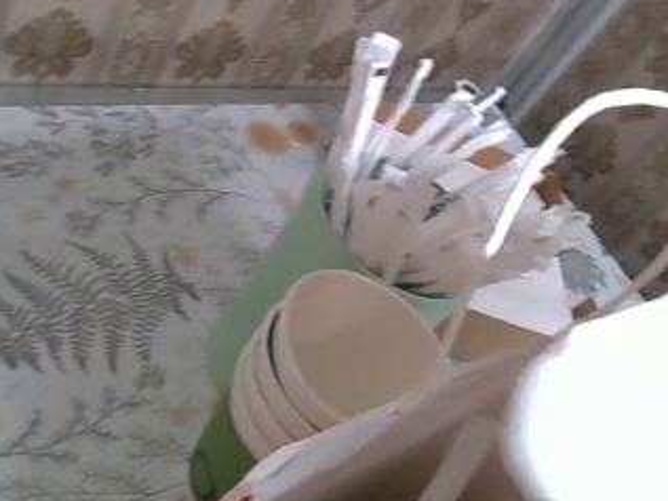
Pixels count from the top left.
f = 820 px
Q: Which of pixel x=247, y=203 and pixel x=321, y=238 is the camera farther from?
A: pixel x=247, y=203
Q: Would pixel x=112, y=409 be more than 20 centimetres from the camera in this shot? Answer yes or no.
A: yes
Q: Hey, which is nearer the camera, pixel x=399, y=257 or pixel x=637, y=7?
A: pixel x=399, y=257
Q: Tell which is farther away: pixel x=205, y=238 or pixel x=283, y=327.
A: pixel x=205, y=238
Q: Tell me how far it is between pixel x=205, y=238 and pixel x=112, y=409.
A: 15.7 centimetres
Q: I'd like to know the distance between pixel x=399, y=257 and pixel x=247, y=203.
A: 26.1 centimetres
